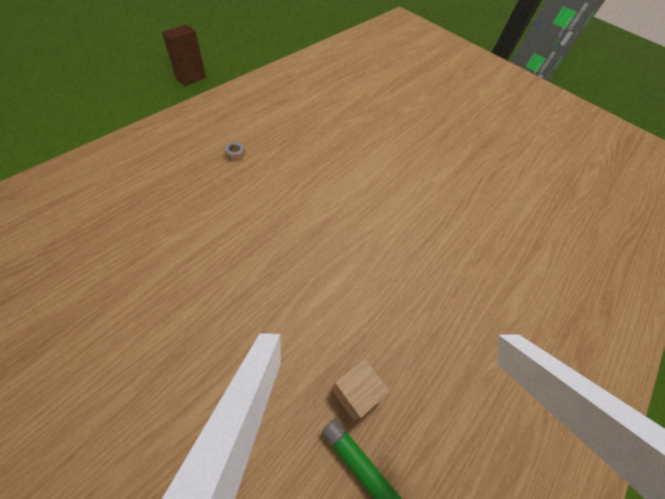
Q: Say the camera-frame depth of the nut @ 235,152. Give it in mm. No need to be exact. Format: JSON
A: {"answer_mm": 346}
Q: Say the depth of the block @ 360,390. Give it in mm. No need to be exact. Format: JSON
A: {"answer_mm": 219}
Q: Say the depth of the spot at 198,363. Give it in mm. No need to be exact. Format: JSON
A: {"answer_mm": 241}
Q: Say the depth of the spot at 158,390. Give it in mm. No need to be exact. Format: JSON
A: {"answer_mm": 229}
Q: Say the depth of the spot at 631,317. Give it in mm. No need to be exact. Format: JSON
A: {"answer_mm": 306}
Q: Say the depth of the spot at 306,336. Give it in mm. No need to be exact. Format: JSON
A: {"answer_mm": 261}
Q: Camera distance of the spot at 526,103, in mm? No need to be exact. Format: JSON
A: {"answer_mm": 482}
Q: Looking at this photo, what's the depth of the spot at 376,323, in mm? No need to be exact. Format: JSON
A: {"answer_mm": 273}
